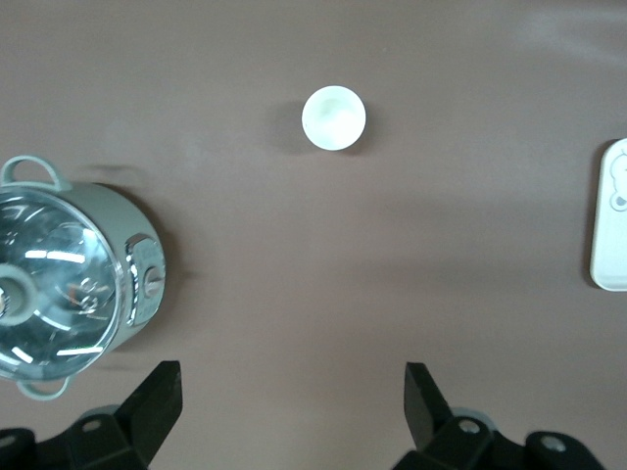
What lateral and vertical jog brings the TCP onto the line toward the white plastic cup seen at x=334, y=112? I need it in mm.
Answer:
34 mm to the right / 202 mm up
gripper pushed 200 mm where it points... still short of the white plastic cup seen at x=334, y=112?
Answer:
yes
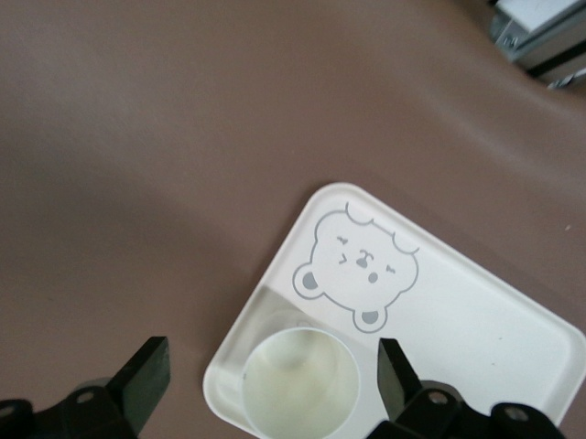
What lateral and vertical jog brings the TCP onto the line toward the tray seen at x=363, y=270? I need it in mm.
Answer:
68 mm to the right / 9 mm up
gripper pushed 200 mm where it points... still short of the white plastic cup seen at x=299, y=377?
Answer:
no
